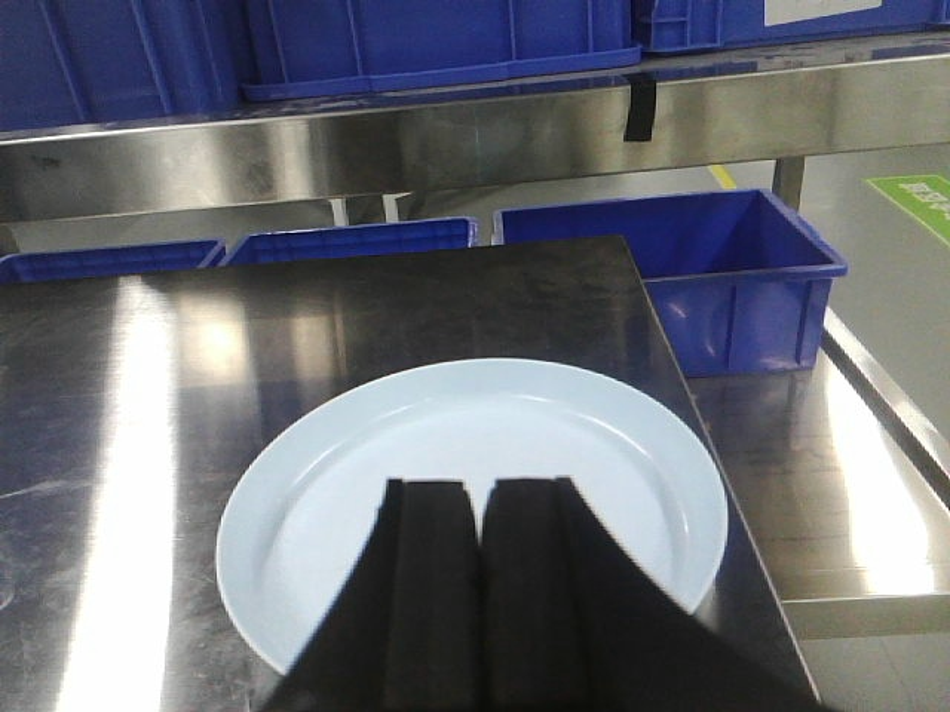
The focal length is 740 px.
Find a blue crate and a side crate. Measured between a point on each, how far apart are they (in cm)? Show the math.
Blue crate: at (318, 48), depth ~ 62.2 cm
Side crate: at (671, 25), depth ~ 65.5 cm
Offset across the image ~ 30.7 cm
Depth offset = 65.5 - 62.2 = 3.3 cm
Distance = sqrt(offset across the image**2 + depth offset**2) = sqrt(30.7**2 + 3.3**2) = 30.9 cm
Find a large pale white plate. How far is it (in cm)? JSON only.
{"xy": [483, 422], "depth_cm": 34.4}
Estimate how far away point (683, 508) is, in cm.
27.6
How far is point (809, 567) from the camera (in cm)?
77.6
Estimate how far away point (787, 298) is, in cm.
104.7
